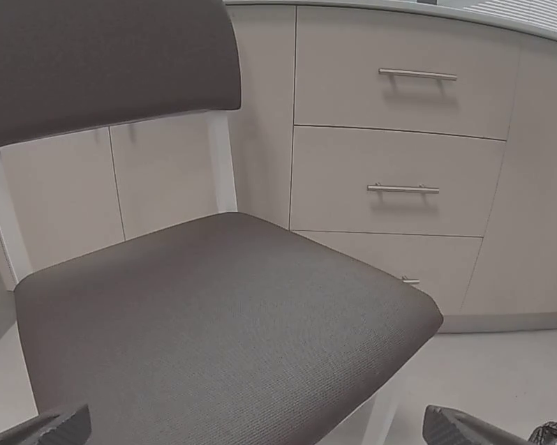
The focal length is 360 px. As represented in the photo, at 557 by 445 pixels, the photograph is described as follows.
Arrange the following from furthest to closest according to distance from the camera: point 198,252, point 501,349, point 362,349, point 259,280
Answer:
1. point 501,349
2. point 198,252
3. point 259,280
4. point 362,349

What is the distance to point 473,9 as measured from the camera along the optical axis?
39.49 inches

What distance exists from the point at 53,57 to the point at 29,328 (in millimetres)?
303

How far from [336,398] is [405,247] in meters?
0.599

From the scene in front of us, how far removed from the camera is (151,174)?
730 millimetres

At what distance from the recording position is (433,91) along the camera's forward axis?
25.84 inches

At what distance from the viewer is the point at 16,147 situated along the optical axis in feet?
2.295

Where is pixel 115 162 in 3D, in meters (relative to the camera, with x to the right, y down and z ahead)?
(-0.342, -0.130, 0.716)

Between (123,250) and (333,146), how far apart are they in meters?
0.442

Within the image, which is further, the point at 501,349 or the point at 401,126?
the point at 501,349

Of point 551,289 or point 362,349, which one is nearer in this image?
point 362,349

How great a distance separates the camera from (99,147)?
2.299 ft

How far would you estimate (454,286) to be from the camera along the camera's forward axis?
841mm

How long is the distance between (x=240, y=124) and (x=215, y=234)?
28.3cm

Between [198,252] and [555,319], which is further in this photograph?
[555,319]

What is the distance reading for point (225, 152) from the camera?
1.922 feet

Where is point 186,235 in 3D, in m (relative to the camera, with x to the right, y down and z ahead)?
(-0.130, 0.018, 0.498)

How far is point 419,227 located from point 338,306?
0.504 m

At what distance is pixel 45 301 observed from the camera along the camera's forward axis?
0.340m

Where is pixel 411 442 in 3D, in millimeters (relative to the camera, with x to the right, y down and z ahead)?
(282, 450, 656)

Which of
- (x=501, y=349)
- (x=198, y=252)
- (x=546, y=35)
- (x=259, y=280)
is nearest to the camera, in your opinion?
(x=259, y=280)

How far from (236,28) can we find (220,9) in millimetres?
132

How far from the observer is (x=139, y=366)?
264mm
